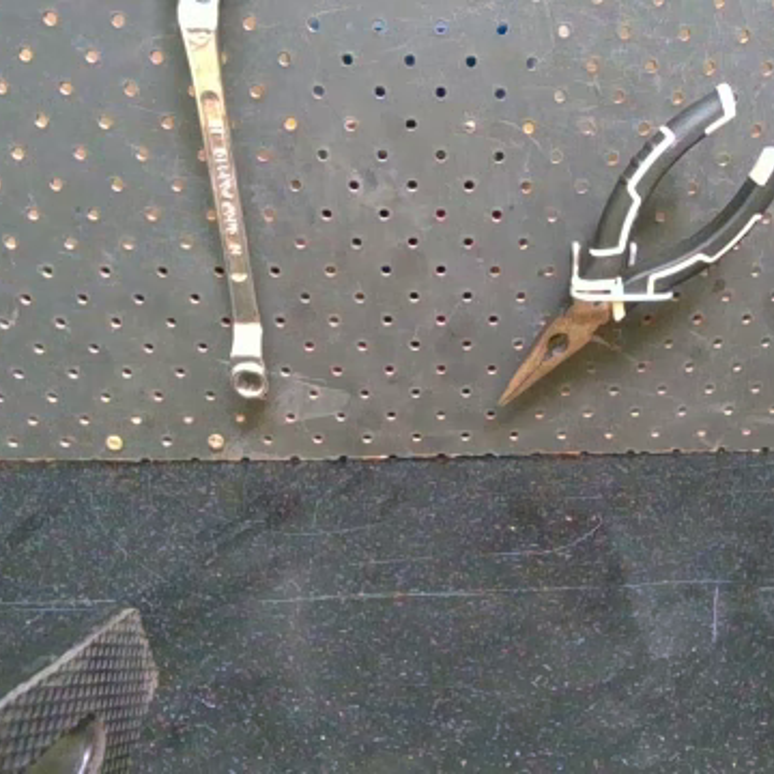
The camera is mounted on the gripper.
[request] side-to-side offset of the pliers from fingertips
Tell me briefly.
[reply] I'd say 0.047 meters right.
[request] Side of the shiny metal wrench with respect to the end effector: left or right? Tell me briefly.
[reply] Pretty sure it's left.
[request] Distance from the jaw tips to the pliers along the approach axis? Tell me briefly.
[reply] Looks like 0.227 meters.
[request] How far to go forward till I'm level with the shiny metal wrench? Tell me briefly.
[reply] That'd be 0.220 meters.
